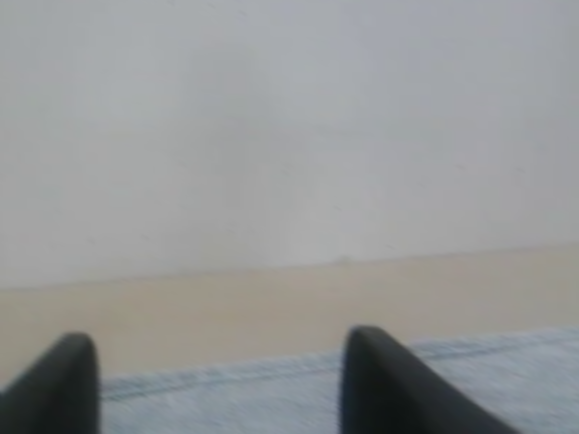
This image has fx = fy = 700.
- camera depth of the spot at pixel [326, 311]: 0.664 meters
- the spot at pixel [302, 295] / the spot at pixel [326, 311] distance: 0.039 meters
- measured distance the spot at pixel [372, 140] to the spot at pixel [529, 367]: 0.269 meters
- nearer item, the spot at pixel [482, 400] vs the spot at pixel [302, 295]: the spot at pixel [482, 400]
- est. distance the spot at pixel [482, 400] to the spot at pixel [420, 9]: 0.372 meters
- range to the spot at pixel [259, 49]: 0.663 meters
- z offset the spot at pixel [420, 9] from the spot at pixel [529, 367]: 0.109 meters
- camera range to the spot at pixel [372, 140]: 0.738 meters
